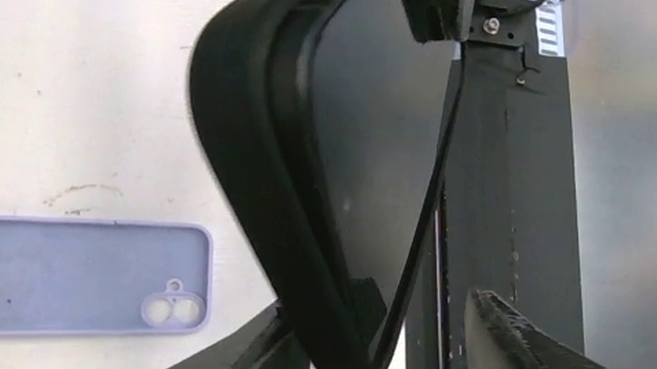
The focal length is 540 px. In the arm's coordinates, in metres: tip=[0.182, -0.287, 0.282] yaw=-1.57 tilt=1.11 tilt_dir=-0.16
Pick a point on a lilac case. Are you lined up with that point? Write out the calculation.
Lilac case: at (44, 277)
Where the gripper would land if it went straight down: (292, 332)
Error right in the picture ≈ -0.161 m
Error up in the picture ≈ 0.032 m
Picture right, in the arm's axes = (cos(yaw), sin(yaw)) = (cos(-1.57), sin(-1.57)) = (0.001, -1.000)
Picture up, in the arm's axes = (-sin(yaw), cos(yaw)) = (1.000, 0.001)
Move = error right × picture right + error up × picture up = -0.161 × (0.001, -1.000) + 0.032 × (1.000, 0.001) = (0.032, 0.161) m
Goal = tip + move = (0.182, -0.287) + (0.032, 0.161) = (0.214, -0.126) m
Distance to move = √(0.032² + 0.161²) = 0.164 m
Lined up (within 0.02 m)? 0.164 ≥ 0.02, so no
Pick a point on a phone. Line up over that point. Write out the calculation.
Phone: at (317, 95)
Where the gripper would land if it went straight down: (292, 332)
Error right in the picture ≈ -0.034 m (as if seen from straight overhead; perspective puts the point's pixel right of the landing spot)
Error up in the picture ≈ 0.018 m
Picture right, in the arm's axes = (cos(yaw), sin(yaw)) = (cos(-1.57), sin(-1.57)) = (0.001, -1.000)
Picture up, in the arm's axes = (-sin(yaw), cos(yaw)) = (1.000, 0.001)
Move = error right × picture right + error up × picture up = -0.034 × (0.001, -1.000) + 0.018 × (1.000, 0.001) = (0.018, 0.034) m
Goal = tip + move = (0.182, -0.287) + (0.018, 0.034) = (0.200, -0.253) m
Distance to move = √(0.018² + 0.034²) = 0.038 m
Lined up to begin with (within 0.02 m)? 0.038 ≥ 0.02, so no
